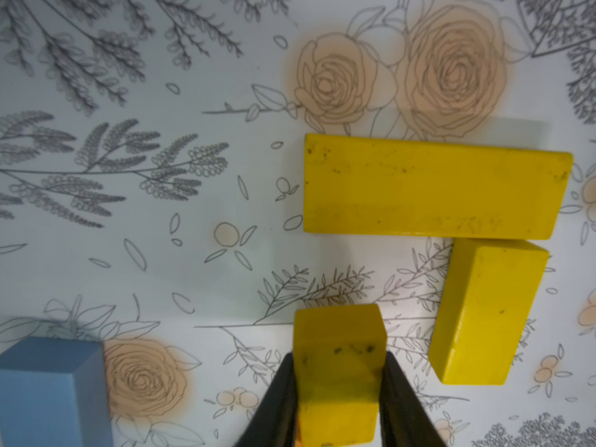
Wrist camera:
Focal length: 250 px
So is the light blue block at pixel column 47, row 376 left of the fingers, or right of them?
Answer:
Left, as far as I can tell.
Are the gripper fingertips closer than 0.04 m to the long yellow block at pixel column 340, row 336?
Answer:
yes
